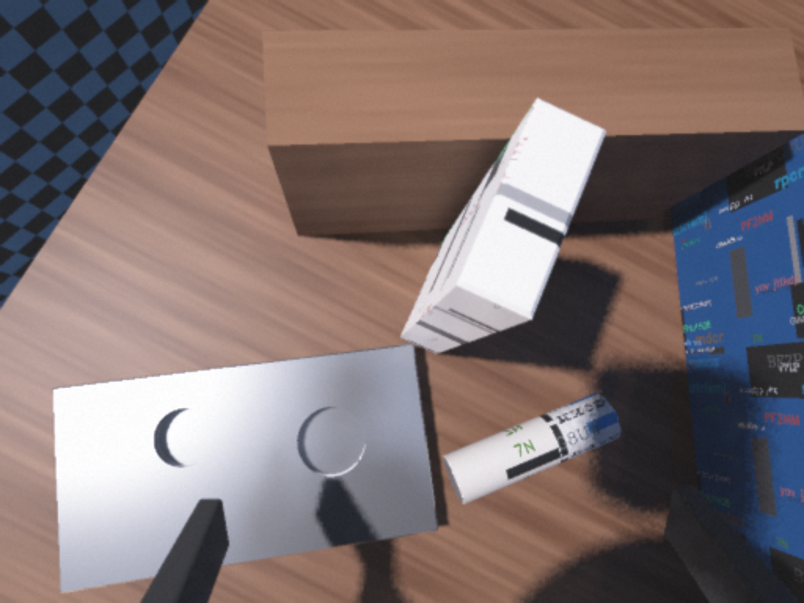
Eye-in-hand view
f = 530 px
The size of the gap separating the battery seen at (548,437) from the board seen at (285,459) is 0.5 centimeters.
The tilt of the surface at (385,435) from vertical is 90°.
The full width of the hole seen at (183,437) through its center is 1.6 centimeters.
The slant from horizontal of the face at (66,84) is 90°.
